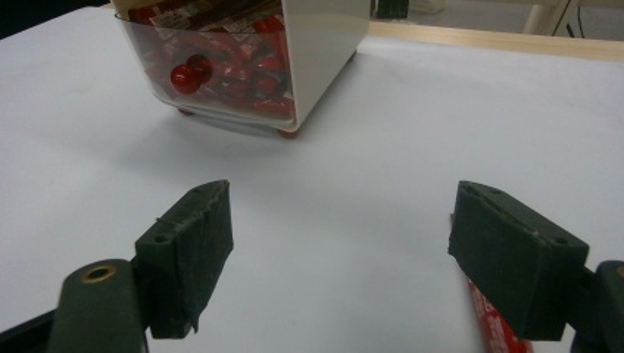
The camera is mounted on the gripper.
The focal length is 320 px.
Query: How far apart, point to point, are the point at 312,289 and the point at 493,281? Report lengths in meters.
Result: Looks like 0.091 m.
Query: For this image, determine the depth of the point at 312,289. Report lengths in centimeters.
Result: The camera is 15.3 cm from the point at 312,289.
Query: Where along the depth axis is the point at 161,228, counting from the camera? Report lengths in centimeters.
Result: Looks like 7.0 cm.
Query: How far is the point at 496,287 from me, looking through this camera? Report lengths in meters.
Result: It's 0.077 m away.
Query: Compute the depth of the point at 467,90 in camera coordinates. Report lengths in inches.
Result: Depth: 10.2 in.
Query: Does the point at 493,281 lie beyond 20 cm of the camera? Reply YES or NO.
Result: NO
